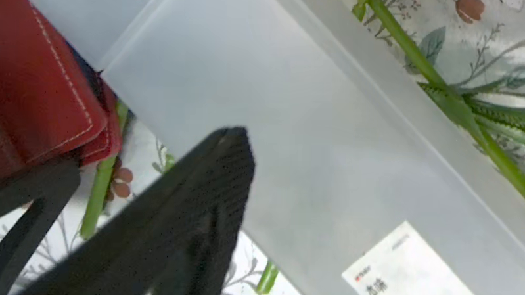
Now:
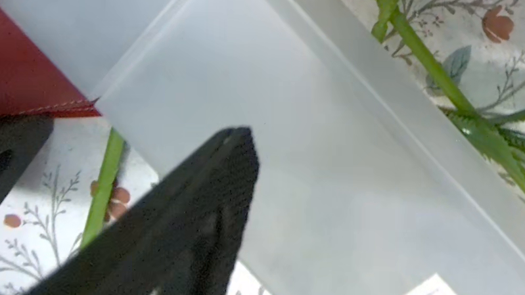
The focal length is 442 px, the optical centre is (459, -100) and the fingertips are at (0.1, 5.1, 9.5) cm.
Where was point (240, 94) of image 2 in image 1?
[231, 69]
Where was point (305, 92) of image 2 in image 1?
[289, 63]
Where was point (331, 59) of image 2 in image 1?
[314, 30]
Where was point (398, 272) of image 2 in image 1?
[373, 222]
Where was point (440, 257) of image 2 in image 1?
[411, 208]
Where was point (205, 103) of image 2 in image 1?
[201, 73]
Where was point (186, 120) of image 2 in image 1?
[184, 89]
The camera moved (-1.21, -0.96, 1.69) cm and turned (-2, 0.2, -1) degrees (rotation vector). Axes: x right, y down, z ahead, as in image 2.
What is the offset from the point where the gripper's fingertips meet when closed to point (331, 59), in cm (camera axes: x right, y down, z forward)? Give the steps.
In image 1: (314, 30)
Lens distortion: small
Corrected for the turn = (314, 30) rotated by (2, -0.2, 1) degrees = (312, 11)
Shift in y = 11 - 59 = -48 px
Pixels from centre = 11 - (-100) = 111 px
Depth = (focal length * move down - pixels from centre * move ahead) / shift = (442 * (-0.96) - 111 * 1.69) / (-48) = (-424.32 - 187.59) / (-48) = -611.91 / (-48) = 12.7 cm
Right of the camera: about -3.7 cm
Down from the camera: about 4.3 cm
Offset = (right, down, depth) - fingertips = (-3.7, 4.3, 12.7) - (0.1, 5.1, 9.5) = (-3.8, -0.8, 3.2) cm
Would closing now pinch that exact spot? no
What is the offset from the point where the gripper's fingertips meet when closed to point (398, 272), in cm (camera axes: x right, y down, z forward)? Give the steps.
In image 1: (373, 222)
Lens distortion: small
Corrected for the turn = (373, 222) rotated by (2, -0.2, 1) degrees = (368, 198)
Shift in y = 198 - 272 = -74 px
Pixels from centre = 198 - (-100) = 298 px
Depth = (focal length * move down - pixels from centre * move ahead) / shift = (442 * (-0.96) - 298 * 1.69) / (-74) = (-424.32 - 503.62) / (-74) = -927.94 / (-74) = 12.5 cm
Right of the camera: about -1.7 cm
Down from the camera: about 9.9 cm
Offset = (right, down, depth) - fingertips = (-1.7, 9.9, 12.5) - (0.1, 5.1, 9.5) = (-1.8, 4.8, 3.0) cm
Would closing now pinch that exact spot? no
